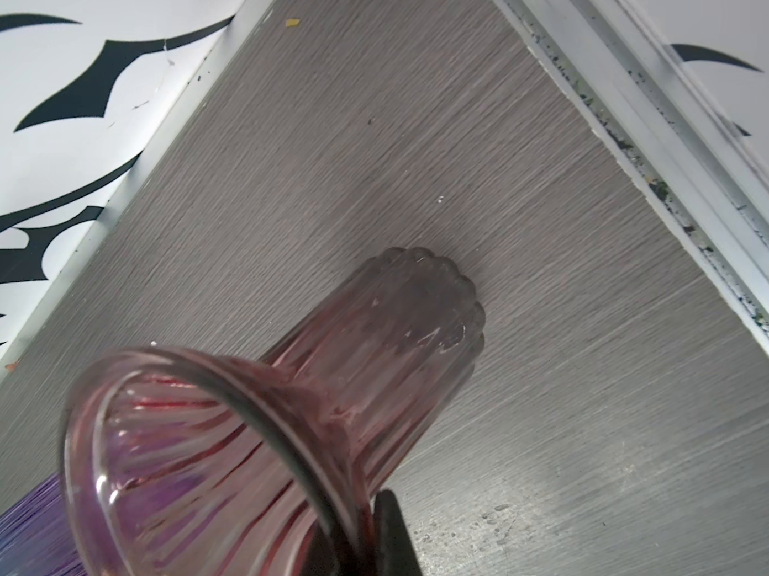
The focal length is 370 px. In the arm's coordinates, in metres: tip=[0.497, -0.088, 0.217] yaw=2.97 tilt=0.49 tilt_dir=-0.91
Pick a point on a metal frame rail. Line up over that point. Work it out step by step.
Metal frame rail: pixel (713, 203)
Going straight down, the gripper lands at: (454, 329)
Offset right in the picture ≈ 0.153 m
Offset up in the picture ≈ 0.084 m
Picture right, in the arm's axes = (cos(yaw), sin(yaw)) = (cos(2.97), sin(2.97)) = (-0.985, 0.171)
Picture up, in the arm's axes = (-sin(yaw), cos(yaw)) = (-0.171, -0.985)
Move = offset right · picture right + offset up · picture up = 0.153 · (-0.985, 0.171) + 0.084 · (-0.171, -0.985) = (-0.165, -0.057) m
Goal = tip + move = (0.497, -0.088) + (-0.165, -0.057) = (0.332, -0.145) m
Distance to move = √((-0.165)² + (-0.057)²) = 0.175 m
Lined up before moving (within 0.02 m)? 0.175 ≥ 0.02, so no
